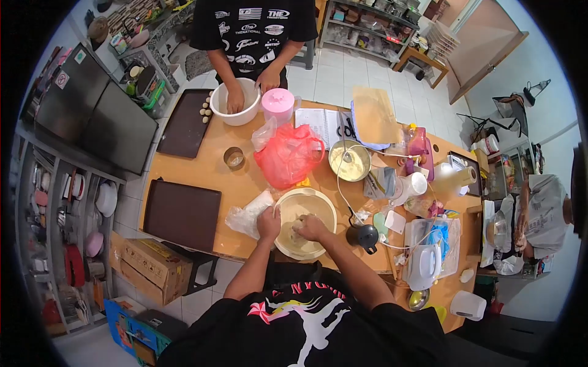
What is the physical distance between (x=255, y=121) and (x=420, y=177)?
2.388 feet

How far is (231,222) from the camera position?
613 mm

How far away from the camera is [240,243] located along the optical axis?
67.0 cm

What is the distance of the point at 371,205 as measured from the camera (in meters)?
0.74

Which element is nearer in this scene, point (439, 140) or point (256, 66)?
point (256, 66)

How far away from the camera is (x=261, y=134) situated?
630 millimetres

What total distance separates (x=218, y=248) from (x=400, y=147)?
0.85m

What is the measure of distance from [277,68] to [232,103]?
233 mm

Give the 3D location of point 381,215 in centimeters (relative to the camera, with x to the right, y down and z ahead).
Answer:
(34.3, 10.4, 71.7)

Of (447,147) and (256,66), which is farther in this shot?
(447,147)

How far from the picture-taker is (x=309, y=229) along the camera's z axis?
0.56 meters

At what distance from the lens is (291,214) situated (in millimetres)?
695

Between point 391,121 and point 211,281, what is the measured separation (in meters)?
1.50

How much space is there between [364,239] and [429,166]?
0.51 m

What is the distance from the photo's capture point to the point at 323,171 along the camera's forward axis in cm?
72.9

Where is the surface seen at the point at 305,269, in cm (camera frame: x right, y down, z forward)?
(1.8, 20.8, 46.9)

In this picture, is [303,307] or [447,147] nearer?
[303,307]

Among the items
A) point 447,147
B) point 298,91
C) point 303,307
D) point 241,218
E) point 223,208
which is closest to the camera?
point 303,307

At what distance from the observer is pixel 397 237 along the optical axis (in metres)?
0.71

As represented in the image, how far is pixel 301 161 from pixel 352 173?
0.21 metres

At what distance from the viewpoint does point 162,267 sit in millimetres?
630

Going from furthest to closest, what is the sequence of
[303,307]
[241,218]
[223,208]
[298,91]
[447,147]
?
[298,91] → [447,147] → [223,208] → [241,218] → [303,307]

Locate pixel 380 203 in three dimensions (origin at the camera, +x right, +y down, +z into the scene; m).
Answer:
(0.347, 0.055, 0.740)
